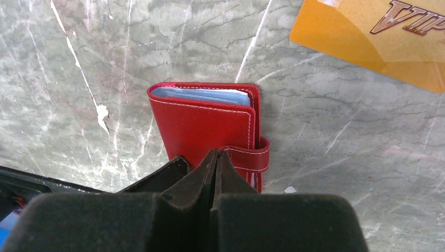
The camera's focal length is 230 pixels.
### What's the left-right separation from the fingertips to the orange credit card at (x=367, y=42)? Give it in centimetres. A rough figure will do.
8 to the right

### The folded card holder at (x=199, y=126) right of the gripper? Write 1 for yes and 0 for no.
0

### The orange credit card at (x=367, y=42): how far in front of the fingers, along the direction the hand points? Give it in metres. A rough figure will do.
0.02

